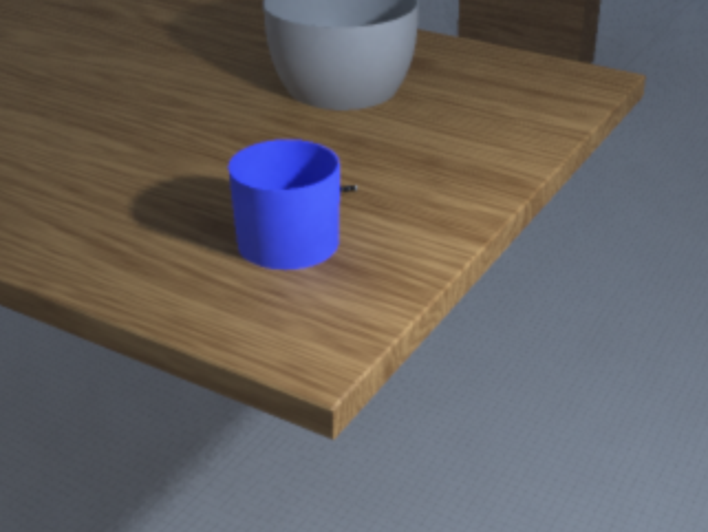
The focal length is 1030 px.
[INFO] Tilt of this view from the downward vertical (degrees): 57
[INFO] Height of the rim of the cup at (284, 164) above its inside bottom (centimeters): 7.1
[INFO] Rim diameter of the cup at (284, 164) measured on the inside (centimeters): 8.7
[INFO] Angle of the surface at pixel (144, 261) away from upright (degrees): 90
